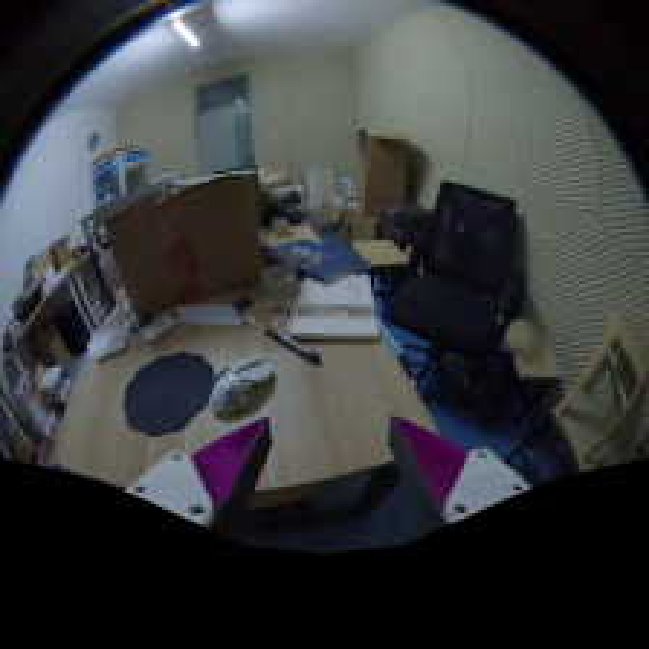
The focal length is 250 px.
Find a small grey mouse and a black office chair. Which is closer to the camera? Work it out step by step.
Small grey mouse: at (247, 380), depth ≈ 38.1 cm
Black office chair: at (459, 276), depth ≈ 121.3 cm
Depths: 38.1 < 121.3
Closer: small grey mouse
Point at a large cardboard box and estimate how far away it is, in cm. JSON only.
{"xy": [181, 239], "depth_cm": 53.4}
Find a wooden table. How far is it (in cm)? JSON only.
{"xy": [320, 392], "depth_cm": 40.1}
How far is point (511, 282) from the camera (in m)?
0.87
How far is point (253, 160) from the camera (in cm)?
314.0
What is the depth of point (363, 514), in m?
0.75
